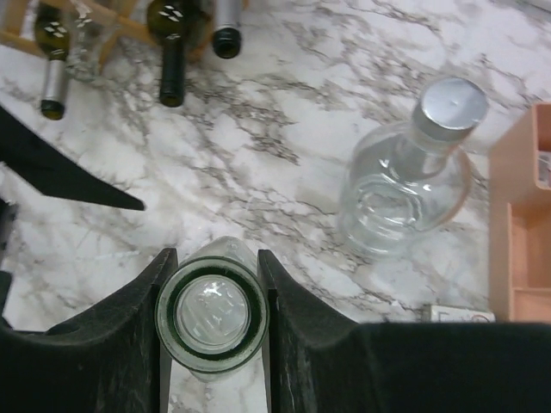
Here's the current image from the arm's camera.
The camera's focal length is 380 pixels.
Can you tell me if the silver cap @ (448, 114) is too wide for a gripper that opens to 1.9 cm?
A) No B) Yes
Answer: B)
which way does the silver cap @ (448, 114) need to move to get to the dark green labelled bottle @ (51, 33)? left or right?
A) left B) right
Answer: A)
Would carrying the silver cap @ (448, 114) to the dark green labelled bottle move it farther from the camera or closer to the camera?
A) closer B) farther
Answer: B)
